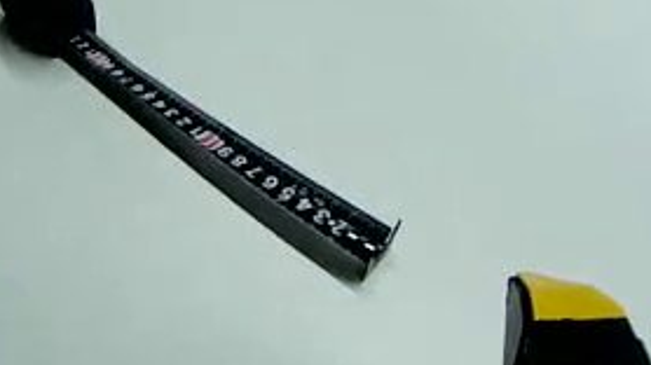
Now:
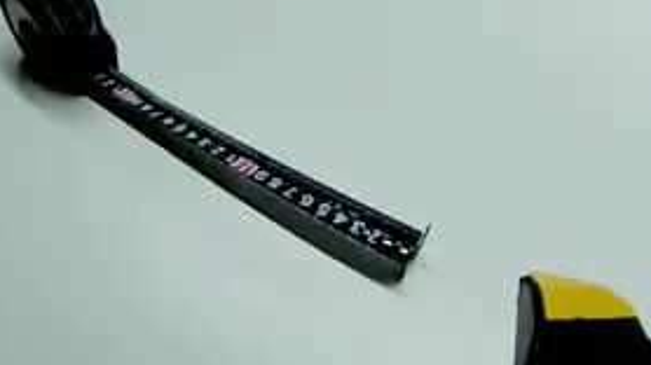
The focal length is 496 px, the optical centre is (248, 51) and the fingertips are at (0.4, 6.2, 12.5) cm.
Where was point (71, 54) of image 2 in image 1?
[47, 14]
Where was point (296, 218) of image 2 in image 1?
[257, 201]
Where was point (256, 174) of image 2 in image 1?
[220, 149]
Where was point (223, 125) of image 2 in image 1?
[193, 97]
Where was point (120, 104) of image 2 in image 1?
[92, 67]
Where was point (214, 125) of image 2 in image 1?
[183, 95]
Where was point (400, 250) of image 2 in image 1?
[365, 245]
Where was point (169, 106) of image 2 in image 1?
[140, 72]
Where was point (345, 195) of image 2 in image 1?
[312, 180]
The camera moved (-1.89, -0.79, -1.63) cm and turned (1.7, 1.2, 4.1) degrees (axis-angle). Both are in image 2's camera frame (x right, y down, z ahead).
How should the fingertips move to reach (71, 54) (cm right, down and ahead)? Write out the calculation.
Match in image 1: (47, 14)
Lens distortion: too large to triangulate
Depth ≈ 31.5 cm
Right of the camera ≈ -11.8 cm
Down from the camera ≈ 0.2 cm
From the fingertips = (right, down, depth) - fingertips = (-11.8, 0.2, 31.5) - (0.4, 6.2, 12.5) = (-12.2, -6.0, 19.0) cm
Between the fingers? no
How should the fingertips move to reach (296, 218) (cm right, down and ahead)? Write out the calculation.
Match in image 1: (257, 201)
Lens distortion: small
With the camera's turn undone = (257, 201) rotated by (-1.7, -1.2, -4.1) degrees = (258, 216)
Disparity in x = 258 - 296 = -38 px
Pixels from centre = 258 - 248 = 10 px
Depth = (focal length * move right - pixels from centre * move ahead) / disparity = (496 * (-1.89) - 10 * (-1.63)) / (-38) = (-937.44 - (-16.3)) / (-38) = -921.14 / (-38) = 24.2 cm
Right of the camera ≈ 2.4 cm
Down from the camera ≈ 8.5 cm
From the fingertips = (right, down, depth) - fingertips = (2.4, 8.5, 24.2) - (0.4, 6.2, 12.5) = (2.0, 2.3, 11.7) cm
Between the fingers? no
